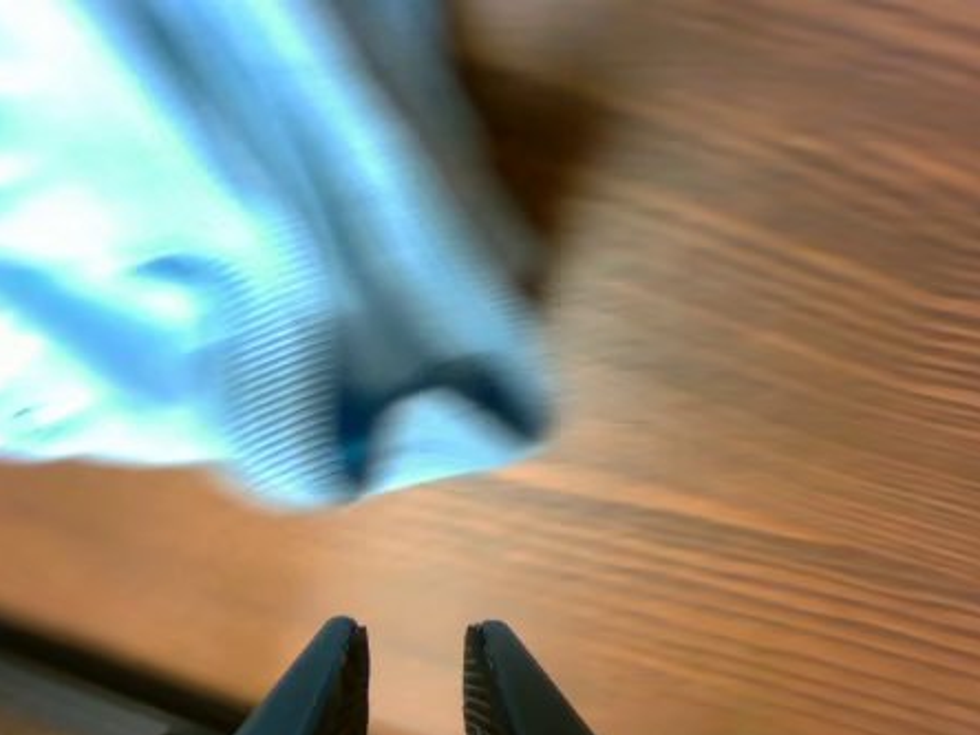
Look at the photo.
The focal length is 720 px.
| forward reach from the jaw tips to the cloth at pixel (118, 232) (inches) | 3.8 |
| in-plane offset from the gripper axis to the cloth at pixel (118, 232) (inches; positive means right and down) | (-2.8, -1.4) |
